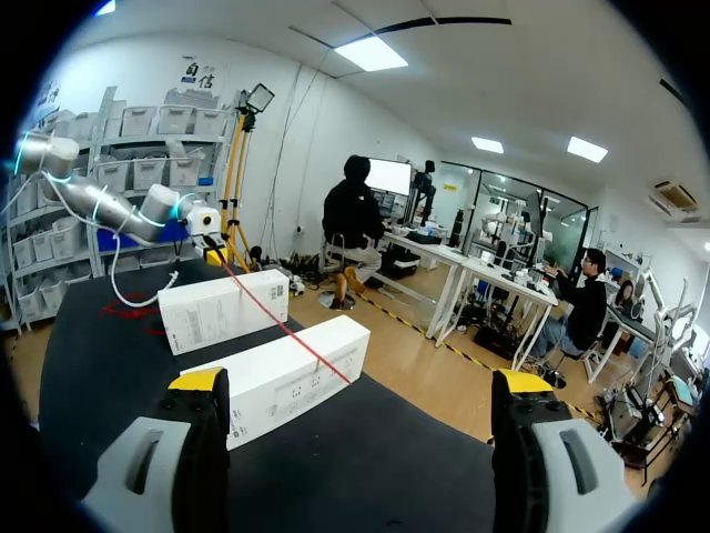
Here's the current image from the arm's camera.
### Depth of the spot at (232, 419) from the viewer?
approx. 0.20 m

### Depth of the spot at (389, 293) from the viewer?
approx. 2.70 m

### Depth of the spot at (438, 328) from the viewer?
approx. 2.00 m

